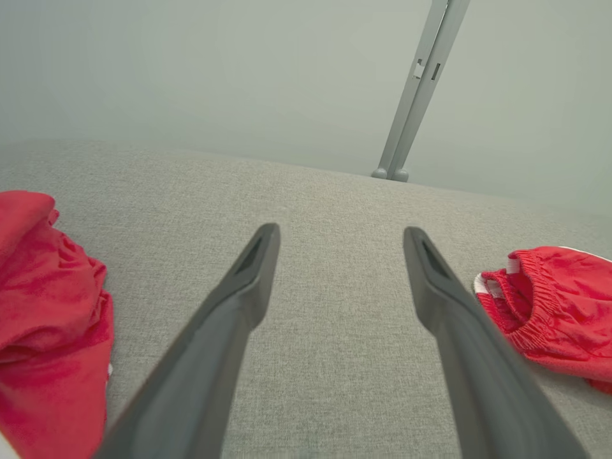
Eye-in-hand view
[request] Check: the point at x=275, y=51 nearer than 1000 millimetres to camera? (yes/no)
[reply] Yes.
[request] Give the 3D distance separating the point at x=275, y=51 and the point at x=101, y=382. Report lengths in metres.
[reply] 0.574
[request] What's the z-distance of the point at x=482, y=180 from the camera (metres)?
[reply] 0.776
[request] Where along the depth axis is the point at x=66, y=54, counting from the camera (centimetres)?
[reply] 55.3
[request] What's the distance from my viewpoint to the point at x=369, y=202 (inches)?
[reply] 14.8
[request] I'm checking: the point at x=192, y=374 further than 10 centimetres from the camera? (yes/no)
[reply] No.
